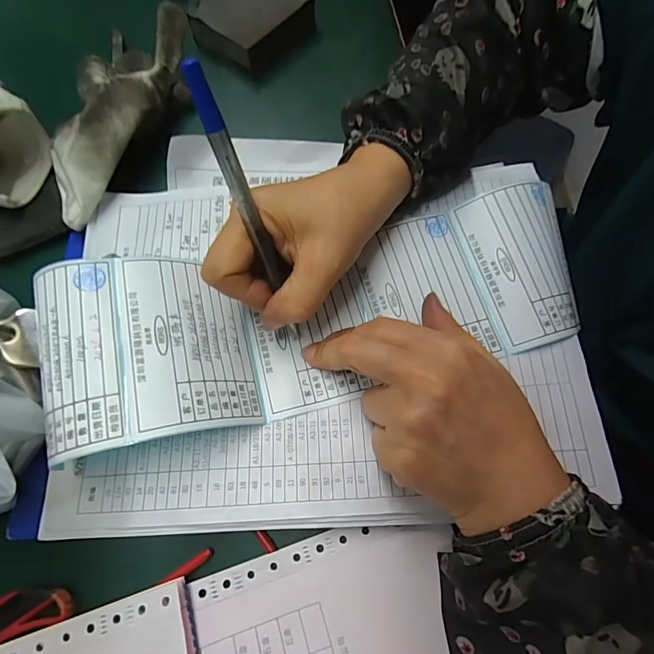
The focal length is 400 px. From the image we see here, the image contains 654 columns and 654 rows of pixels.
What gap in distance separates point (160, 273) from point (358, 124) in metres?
0.142

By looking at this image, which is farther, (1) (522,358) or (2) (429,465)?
(1) (522,358)

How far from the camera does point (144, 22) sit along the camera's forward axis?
40.6cm

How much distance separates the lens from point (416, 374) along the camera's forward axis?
178 millimetres

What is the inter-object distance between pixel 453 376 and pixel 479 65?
194 millimetres

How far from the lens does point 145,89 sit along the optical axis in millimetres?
274

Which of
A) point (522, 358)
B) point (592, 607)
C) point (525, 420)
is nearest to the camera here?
point (592, 607)

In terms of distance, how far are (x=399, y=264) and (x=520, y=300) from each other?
7.3 centimetres

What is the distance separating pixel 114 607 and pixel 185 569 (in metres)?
0.034

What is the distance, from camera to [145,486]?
209 millimetres

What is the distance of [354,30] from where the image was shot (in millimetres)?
337

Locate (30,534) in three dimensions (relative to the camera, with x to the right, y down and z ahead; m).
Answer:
(-0.154, 0.108, 0.210)

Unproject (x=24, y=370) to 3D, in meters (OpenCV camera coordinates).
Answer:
(-0.169, 0.024, 0.224)

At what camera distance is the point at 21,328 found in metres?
0.228

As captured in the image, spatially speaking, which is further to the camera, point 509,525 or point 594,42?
point 594,42

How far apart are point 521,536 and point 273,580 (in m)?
0.121

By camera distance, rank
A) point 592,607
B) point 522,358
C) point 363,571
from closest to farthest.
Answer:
point 592,607
point 363,571
point 522,358

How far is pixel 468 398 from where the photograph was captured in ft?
0.569

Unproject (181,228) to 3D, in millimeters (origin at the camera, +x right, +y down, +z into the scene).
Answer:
(-96, -65, 267)

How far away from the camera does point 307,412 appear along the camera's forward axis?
224 mm

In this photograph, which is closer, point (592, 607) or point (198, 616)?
point (592, 607)

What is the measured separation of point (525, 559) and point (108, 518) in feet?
0.644

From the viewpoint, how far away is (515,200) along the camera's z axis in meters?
0.252
